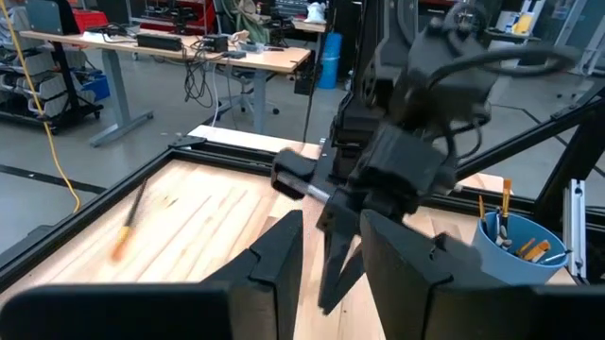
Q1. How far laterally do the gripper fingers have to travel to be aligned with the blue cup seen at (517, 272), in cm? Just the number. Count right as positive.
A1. 20.5

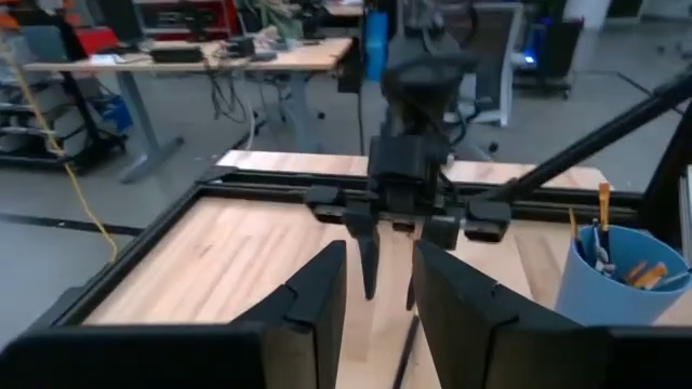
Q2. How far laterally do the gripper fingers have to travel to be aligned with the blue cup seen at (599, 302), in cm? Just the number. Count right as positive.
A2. 20.3

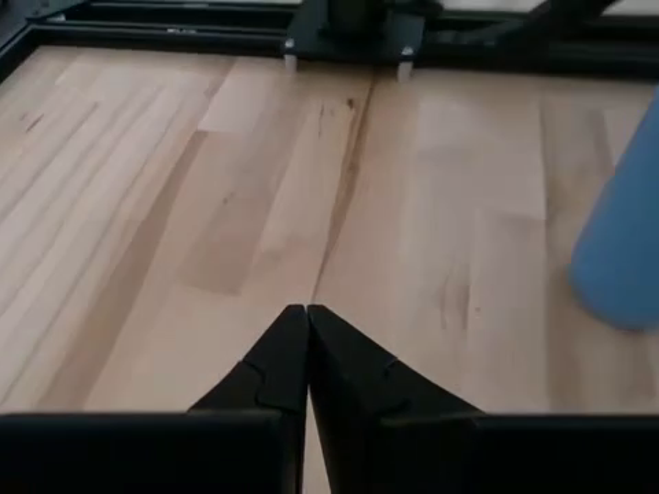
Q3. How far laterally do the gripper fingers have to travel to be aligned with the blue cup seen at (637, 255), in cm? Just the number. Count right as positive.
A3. 16.4

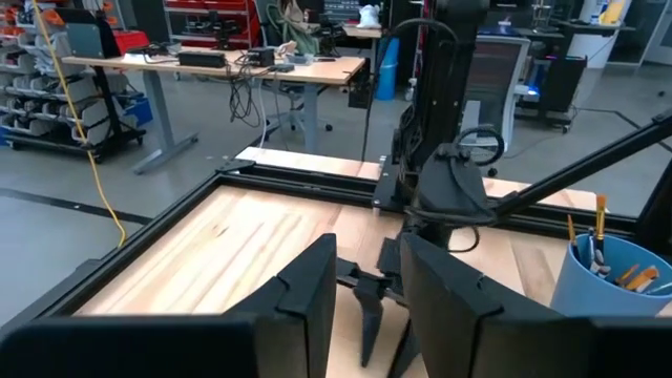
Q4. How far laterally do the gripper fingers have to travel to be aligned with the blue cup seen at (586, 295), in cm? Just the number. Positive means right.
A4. 21.7

